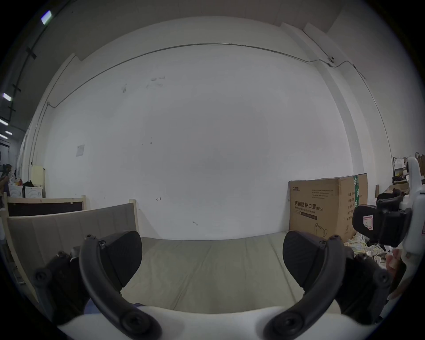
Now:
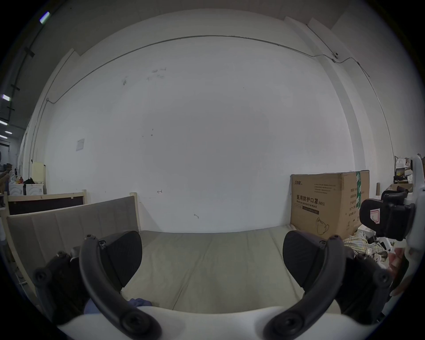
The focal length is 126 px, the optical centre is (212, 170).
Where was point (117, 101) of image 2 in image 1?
[117, 108]
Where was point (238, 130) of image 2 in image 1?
[235, 138]
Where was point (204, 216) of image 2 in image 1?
[203, 223]
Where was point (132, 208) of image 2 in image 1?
[131, 214]
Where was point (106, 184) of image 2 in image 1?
[105, 190]
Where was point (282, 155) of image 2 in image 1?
[279, 162]
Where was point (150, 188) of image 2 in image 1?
[149, 195]
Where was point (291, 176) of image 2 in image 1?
[289, 182]
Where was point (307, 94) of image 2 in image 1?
[303, 101]
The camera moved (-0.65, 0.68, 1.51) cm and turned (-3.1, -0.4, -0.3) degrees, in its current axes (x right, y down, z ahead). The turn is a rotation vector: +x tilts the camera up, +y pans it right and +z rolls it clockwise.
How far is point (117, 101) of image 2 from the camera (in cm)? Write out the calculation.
Match in image 1: (117, 108)
Lens distortion: too large to triangulate
Depth ≈ 114.4 cm
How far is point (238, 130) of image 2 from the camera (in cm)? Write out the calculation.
Match in image 1: (235, 138)
Lens distortion: small
Corrected for the turn = (235, 138) rotated by (3.1, 0.4, 0.3) degrees = (236, 131)
Disparity in x = 236 − 238 = -2 px, too small to triangulate
Depth ≈ 109.9 cm
